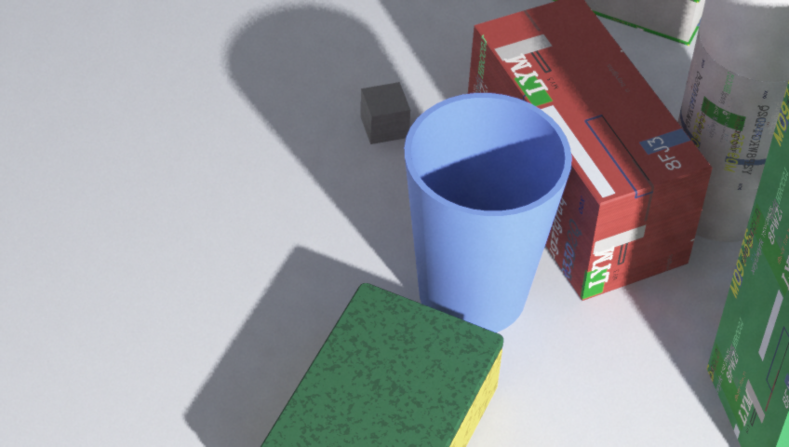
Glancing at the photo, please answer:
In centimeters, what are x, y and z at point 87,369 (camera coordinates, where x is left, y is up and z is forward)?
(14.5, -6.9, 85.0)

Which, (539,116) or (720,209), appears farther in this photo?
(720,209)

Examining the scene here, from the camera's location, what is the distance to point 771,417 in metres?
0.790

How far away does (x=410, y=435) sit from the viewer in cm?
78.5

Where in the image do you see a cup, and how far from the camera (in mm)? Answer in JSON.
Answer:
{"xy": [488, 175], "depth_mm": 865}

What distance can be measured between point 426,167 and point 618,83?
111 millimetres

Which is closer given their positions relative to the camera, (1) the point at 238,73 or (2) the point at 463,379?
(2) the point at 463,379

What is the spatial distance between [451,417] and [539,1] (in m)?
0.323

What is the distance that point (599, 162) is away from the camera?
848mm

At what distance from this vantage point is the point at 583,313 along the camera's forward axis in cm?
88.2

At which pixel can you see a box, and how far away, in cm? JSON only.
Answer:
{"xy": [611, 142], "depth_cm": 85.7}

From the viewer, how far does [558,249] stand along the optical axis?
89.3cm

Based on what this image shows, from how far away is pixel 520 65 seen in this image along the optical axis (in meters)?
0.888

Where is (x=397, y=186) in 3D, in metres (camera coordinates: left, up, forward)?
(-0.002, 0.019, 0.932)

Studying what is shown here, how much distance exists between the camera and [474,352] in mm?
815

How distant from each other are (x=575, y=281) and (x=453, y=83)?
0.154 m

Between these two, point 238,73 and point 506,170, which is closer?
point 506,170

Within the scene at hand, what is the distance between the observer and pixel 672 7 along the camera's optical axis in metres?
0.996

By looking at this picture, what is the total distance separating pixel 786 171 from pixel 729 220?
173 mm
